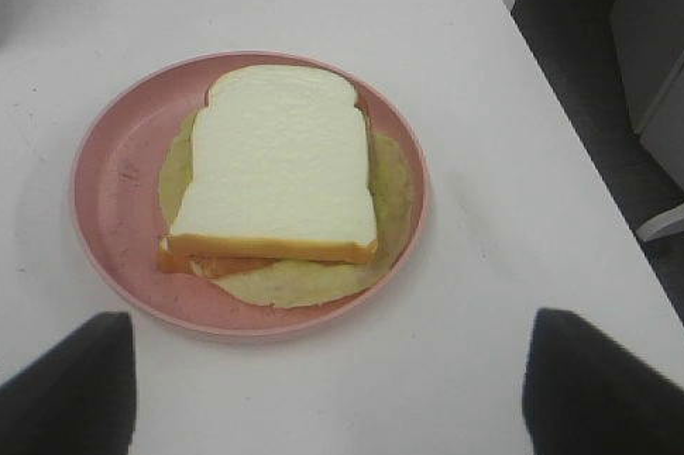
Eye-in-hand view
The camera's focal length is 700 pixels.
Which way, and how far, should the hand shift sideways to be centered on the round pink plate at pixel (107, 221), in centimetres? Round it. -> left: 12 cm
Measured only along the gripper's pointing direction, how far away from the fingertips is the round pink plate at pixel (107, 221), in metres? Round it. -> 0.27 m
